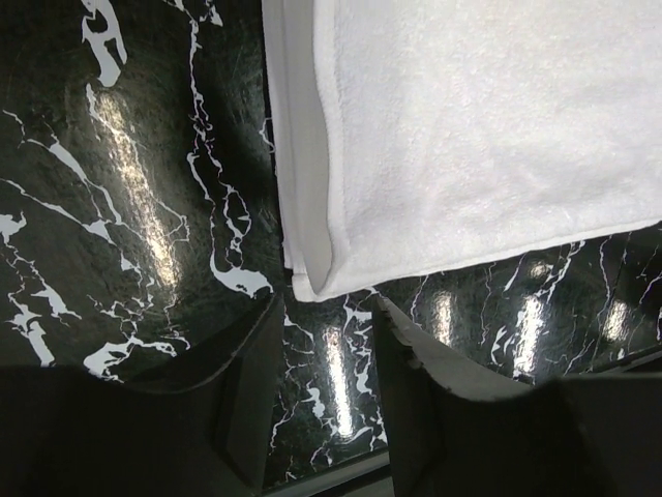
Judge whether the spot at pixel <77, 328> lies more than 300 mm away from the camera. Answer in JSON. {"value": false}
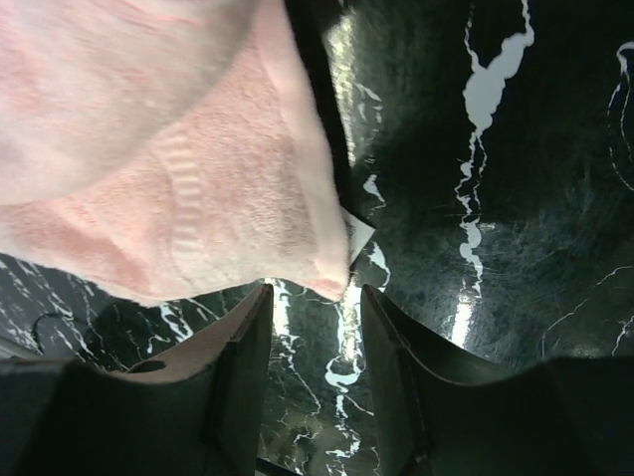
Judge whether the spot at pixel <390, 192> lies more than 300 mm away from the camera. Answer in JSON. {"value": false}
